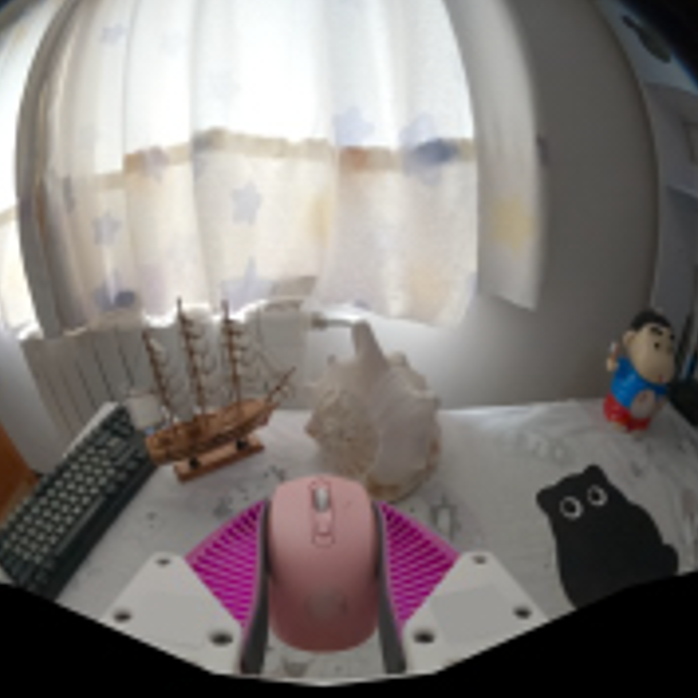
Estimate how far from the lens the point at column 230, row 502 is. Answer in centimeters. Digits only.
37.7
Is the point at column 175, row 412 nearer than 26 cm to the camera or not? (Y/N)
N
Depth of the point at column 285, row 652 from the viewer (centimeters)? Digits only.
21.1
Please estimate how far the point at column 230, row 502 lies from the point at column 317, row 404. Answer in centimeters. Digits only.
16.8
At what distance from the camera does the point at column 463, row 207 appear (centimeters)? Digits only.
51.0
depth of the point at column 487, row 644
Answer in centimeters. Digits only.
5.1
